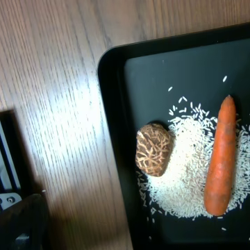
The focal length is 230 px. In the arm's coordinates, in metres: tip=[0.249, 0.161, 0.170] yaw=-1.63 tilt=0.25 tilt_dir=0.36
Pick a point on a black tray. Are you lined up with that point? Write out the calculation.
Black tray: at (113, 140)
Going straight down, the gripper lands at: (168, 121)
Offset right in the picture ≈ -0.059 m
Offset up in the picture ≈ -0.019 m
Picture right, in the arm's axes = (cos(yaw), sin(yaw)) = (cos(-1.63), sin(-1.63)) = (-0.059, -0.998)
Picture up, in the arm's axes = (-sin(yaw), cos(yaw)) = (0.998, -0.059)
Move = offset right * picture right + offset up * picture up = -0.059 * (-0.059, -0.998) + (-0.019) * (0.998, -0.059) = (-0.015, 0.060) m
Target = tip + move = (0.249, 0.161) + (-0.015, 0.060) = (0.234, 0.221) m
Length of the move = sqrt((-0.015)^2 + 0.060^2) = 0.062 m
Lined up (within 0.02 m)? 0.062 >= 0.02, so no
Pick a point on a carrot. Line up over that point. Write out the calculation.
Carrot: at (221, 153)
Going straight down, the gripper lands at: (168, 121)
Offset right in the picture ≈ 0.060 m
Offset up in the picture ≈ -0.030 m
Picture right, in the arm's axes = (cos(yaw), sin(yaw)) = (cos(-1.63), sin(-1.63)) = (-0.059, -0.998)
Picture up, in the arm's axes = (-sin(yaw), cos(yaw)) = (0.998, -0.059)
Move = offset right * picture right + offset up * picture up = 0.060 * (-0.059, -0.998) + (-0.030) * (0.998, -0.059) = (-0.033, -0.058) m
Target = tip + move = (0.249, 0.161) + (-0.033, -0.058) = (0.216, 0.103) m
Length of the move = sqrt((-0.033)^2 + (-0.058)^2) = 0.067 m
Lined up before moving (within 0.02 m)? 0.067 >= 0.02, so no
